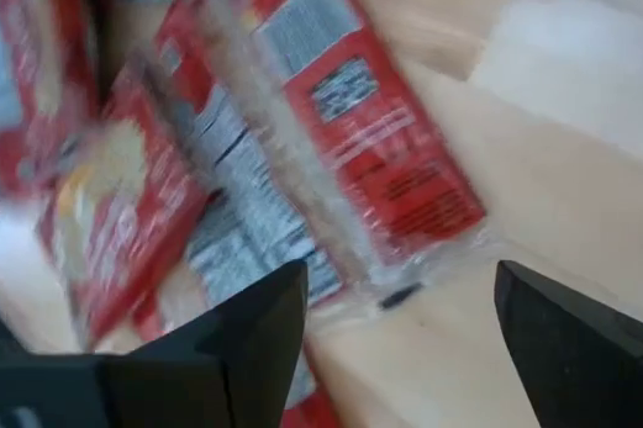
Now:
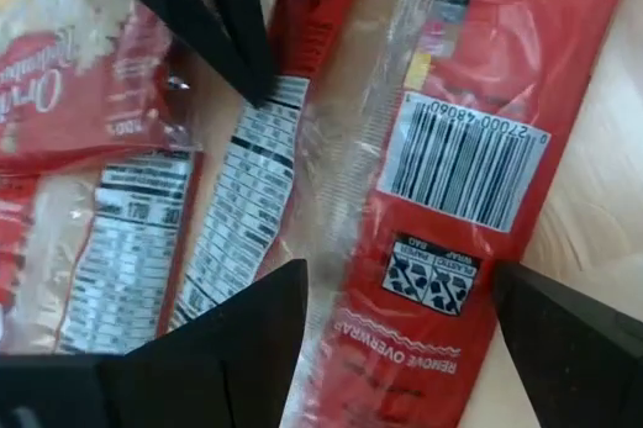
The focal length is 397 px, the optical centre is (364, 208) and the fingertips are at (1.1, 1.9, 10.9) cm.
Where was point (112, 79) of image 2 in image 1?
[154, 183]
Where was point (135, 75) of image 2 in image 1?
[163, 169]
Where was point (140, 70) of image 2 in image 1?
[164, 164]
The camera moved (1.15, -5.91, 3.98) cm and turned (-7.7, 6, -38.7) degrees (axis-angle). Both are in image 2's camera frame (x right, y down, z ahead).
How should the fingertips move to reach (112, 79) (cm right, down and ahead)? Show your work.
Match in image 1: (154, 183)
Lens distortion: small
Without the rotation = (154, 183) rotated by (7.7, -6, 38.7) degrees = (178, -25)
Disparity in y = -25 - 79 = -104 px
Pixels from centre = -25 - 208 = -233 px
Depth = (focal length * move down - pixels from centre * move ahead) / disparity = (397 * (-5.91) - (-233) * 3.98) / (-104) = (-2346.27 - (-927.34)) / (-104) = -1418.93 / (-104) = 13.6 cm
Right of the camera = (x - centre x) * depth / focal length = (112 - 364) * 13.6 / 397 = -8.6 cm
Down from the camera = (y - centre y) * depth / focal length = (79 - 208) * 13.6 / 397 = -4.4 cm
From the fingertips = (right, down, depth) - fingertips = (-8.6, -4.4, 13.6) - (1.1, 1.9, 10.9) = (-9.7, -6.3, 2.7) cm
Between the fingers? no
